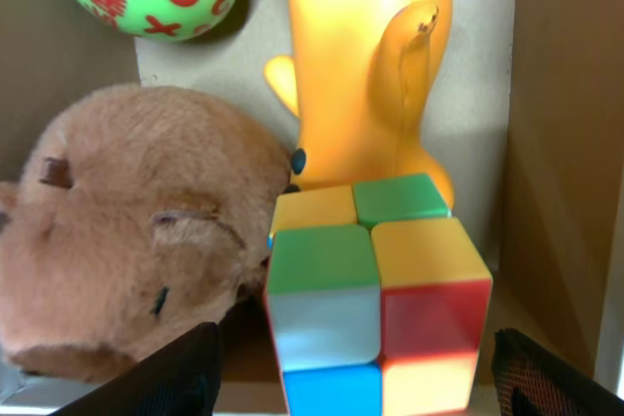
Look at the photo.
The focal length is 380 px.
<question>teleop check: sideways distance from claw to the brown plush near (130,250)? (Unit: centimeters)</question>
<answer>left 6.0cm</answer>
<question>Find: distance between gripper tips and the green toy near (170,21). (Unit: centimeters)</question>
<answer>about 12.9cm</answer>
<question>My fingers need to get to the multicolour cube near (380,282). Left or right, up or down, forward or back, by how much each? (Unit: centimeters)</question>
<answer>right 0.5cm, up 2.3cm, back 0.6cm</answer>
<question>To get the tool pointing straight at the yellow toy near (353,84), which way do I go and by how much? (Unit: centimeters)</question>
<answer>left 0.2cm, up 5.5cm</answer>
<question>In the image, to point at the brown plush near (130,250), up or down for the end effector?</question>
<answer>up</answer>
